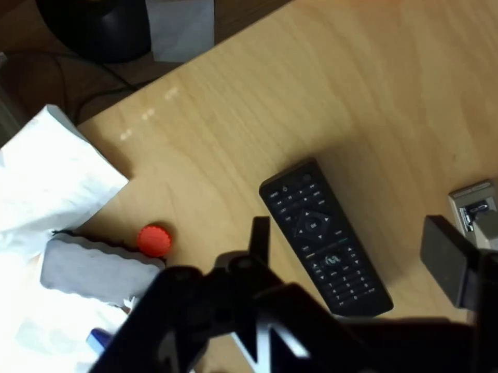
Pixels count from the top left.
<question>Along the viewing direction, how far away is the grey block, in cm?</question>
<answer>Roughly 34.9 cm</answer>
<question>How wide is the red disc where the fingers would close on it, in cm?</question>
<answer>Roughly 3.3 cm</answer>
<question>Range to the red disc, in cm?</question>
<answer>Roughly 35.5 cm</answer>
